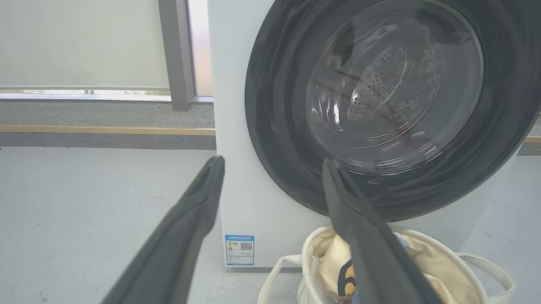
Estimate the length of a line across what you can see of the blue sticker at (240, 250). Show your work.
Real span: about 6.9 cm
Edge pixels: (225, 250), (253, 250)
Span in pixels = 253 - 225 = 28 px
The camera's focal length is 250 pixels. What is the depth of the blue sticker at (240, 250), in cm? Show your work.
Distance from the camera = focal length * real span / span in pixels = 250 * 6.9 / 28 = 61.6 cm
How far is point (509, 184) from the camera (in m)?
1.063
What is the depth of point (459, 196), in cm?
47.1
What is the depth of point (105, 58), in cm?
130.7
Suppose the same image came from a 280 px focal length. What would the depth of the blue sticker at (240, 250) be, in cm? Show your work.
Distance from the camera = focal length * real span / span in pixels = 280 * 6.9 / 28 = 69.0 cm
